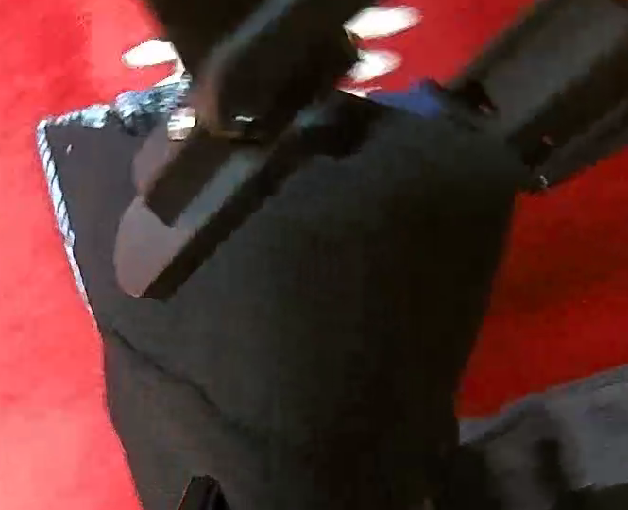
The spot at 517,506 lies at roughly 22.9 cm from the camera.
Depth-wise, the spot at 127,482 exceeds the spot at 435,60 by 4.8 cm.
Going straight from the spot at 529,300 to the spot at 127,482 covers 27.5 cm.
In camera coordinates, the spot at 523,213 has a depth of 31.5 cm.
The camera sees the spot at 25,267 at a depth of 32.8 cm.
Looking through the camera, the spot at 529,300 is about 34.7 cm away.
The range from the camera to the spot at 590,244 is 33.3 cm.
